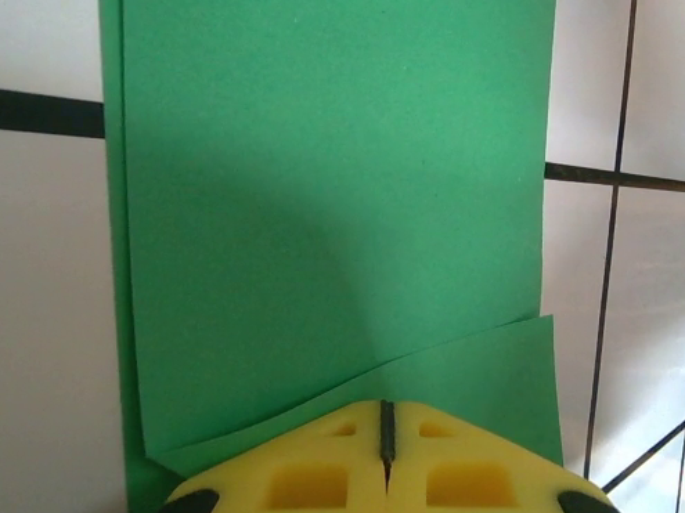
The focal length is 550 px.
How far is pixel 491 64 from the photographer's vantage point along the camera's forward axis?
0.343 feet

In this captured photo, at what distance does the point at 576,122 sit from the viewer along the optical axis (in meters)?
0.131

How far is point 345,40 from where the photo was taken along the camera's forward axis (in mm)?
81

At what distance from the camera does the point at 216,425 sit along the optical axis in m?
0.077

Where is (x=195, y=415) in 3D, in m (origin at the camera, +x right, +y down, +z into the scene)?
(-0.019, 0.021, 0.075)

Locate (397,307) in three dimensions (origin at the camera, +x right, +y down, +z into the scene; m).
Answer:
(0.010, 0.009, 0.097)

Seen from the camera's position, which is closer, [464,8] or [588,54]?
[464,8]

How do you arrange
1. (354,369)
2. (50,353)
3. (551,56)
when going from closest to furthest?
(50,353)
(354,369)
(551,56)

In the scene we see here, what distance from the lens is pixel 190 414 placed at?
0.074m

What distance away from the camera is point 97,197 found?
0.063 metres

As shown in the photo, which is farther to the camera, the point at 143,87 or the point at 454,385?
the point at 454,385

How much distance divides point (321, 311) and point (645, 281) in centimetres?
13.7

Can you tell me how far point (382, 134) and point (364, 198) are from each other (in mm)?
11

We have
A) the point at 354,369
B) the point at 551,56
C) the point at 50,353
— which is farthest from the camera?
the point at 551,56

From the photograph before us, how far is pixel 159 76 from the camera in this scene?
64mm

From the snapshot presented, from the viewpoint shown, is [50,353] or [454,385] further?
[454,385]

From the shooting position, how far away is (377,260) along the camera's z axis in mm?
92

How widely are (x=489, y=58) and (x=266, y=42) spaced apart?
51 mm

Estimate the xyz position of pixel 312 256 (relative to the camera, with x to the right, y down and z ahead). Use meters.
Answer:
(-0.004, 0.000, 0.083)

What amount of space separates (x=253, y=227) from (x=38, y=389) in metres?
0.031

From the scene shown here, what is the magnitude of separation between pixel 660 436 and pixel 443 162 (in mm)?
173

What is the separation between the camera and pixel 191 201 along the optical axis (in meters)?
0.070

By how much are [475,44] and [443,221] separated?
0.034 metres
